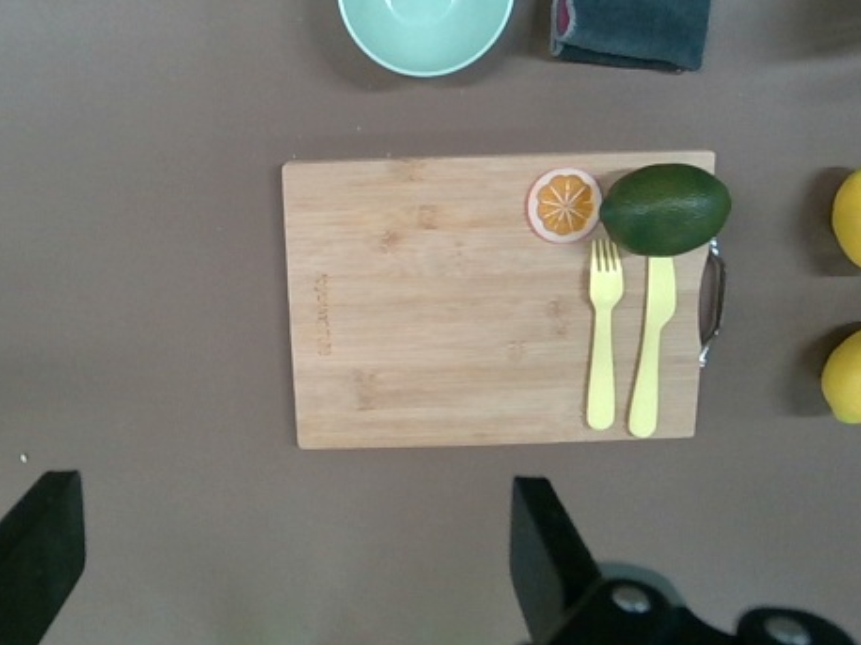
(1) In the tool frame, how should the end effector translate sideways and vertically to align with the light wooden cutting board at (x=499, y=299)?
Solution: Right: 13.0 cm, then down: 4.3 cm.
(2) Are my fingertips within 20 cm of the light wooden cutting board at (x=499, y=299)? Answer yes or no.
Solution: No.
